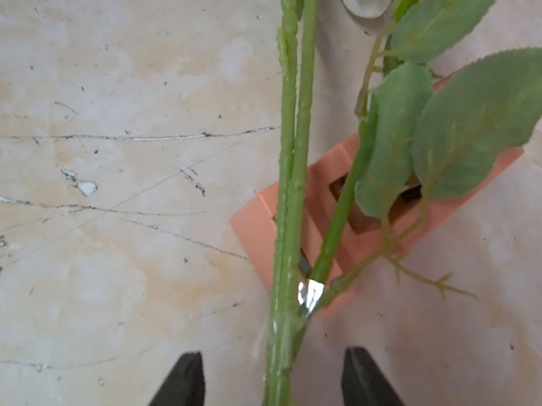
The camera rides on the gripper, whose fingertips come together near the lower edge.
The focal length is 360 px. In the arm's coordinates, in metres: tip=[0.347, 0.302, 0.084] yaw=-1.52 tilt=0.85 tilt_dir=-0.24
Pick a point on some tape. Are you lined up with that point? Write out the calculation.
Tape: pixel (255, 225)
Going straight down, the gripper lands at: (221, 356)
Offset right in the image ≈ 0.007 m
Offset up in the image ≈ 0.050 m
Image right, in the arm's axes = (cos(yaw), sin(yaw)) = (cos(-1.52), sin(-1.52)) = (0.051, -0.999)
Image up, in the arm's axes = (-sin(yaw), cos(yaw)) = (0.999, 0.051)
Move = offset right × image right + offset up × image up = 0.007 × (0.051, -0.999) + 0.050 × (0.999, 0.051) = (0.050, -0.004) m
New position = tip + move = (0.347, 0.302) + (0.050, -0.004) = (0.397, 0.298) m
Distance to move = √(0.050² + (-0.004)²) = 0.050 m
Lined up (within 0.02 m)? 0.050 ≥ 0.02, so no
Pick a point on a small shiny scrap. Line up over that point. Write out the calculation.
Small shiny scrap: pixel (310, 293)
Going straight down, the gripper lands at: (221, 356)
Offset right in the image ≈ 0.018 m
Offset up in the image ≈ 0.022 m
Image right, in the arm's axes = (cos(yaw), sin(yaw)) = (cos(-1.52), sin(-1.52)) = (0.051, -0.999)
Image up, in the arm's axes = (-sin(yaw), cos(yaw)) = (0.999, 0.051)
Move = offset right × image right + offset up × image up = 0.018 × (0.051, -0.999) + 0.022 × (0.999, 0.051) = (0.023, -0.017) m
New position = tip + move = (0.347, 0.302) + (0.023, -0.017) = (0.370, 0.285) m
Distance to move = √(0.023² + (-0.017)²) = 0.029 m
Lined up before the move (within 0.02 m)? 0.029 ≥ 0.02, so no
